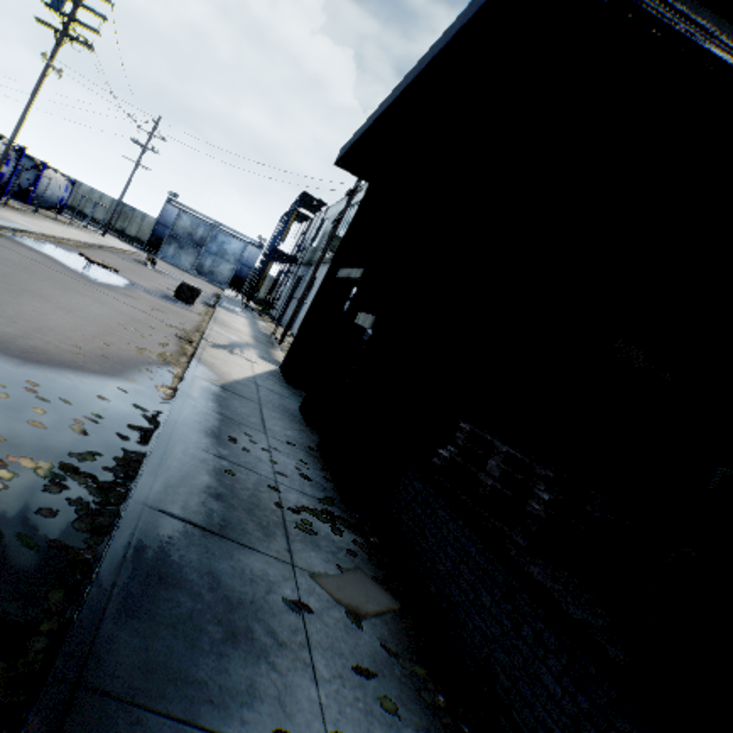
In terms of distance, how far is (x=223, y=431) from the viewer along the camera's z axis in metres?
7.29

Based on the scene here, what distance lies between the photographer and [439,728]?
3.72m

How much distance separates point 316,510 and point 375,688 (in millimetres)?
2596

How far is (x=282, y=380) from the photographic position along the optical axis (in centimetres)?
1408

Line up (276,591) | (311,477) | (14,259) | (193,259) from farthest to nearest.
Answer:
(193,259), (14,259), (311,477), (276,591)

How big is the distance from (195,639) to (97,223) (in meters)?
59.6

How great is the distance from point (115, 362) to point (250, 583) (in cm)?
580

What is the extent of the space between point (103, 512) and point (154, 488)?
0.50 metres

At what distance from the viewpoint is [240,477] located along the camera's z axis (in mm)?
6020

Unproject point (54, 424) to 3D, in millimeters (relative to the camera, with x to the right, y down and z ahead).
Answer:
(-3199, 596, 5294)

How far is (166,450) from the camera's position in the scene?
5641 millimetres

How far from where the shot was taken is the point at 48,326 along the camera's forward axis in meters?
8.53

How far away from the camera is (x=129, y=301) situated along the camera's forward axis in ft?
50.9

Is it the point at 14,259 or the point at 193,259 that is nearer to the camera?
the point at 14,259

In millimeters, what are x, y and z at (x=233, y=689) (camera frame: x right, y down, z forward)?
(-729, 1722, 3028)

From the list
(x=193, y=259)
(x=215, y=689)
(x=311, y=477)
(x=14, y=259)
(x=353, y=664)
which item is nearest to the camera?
(x=215, y=689)

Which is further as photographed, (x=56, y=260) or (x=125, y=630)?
(x=56, y=260)

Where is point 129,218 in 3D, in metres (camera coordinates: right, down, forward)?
(-25.44, -15.80, 54.10)

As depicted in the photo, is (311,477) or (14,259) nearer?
(311,477)

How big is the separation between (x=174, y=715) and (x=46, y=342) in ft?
22.0

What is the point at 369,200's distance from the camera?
1457cm

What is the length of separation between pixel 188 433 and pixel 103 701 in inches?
164

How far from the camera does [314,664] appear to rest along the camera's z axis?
3.63 meters
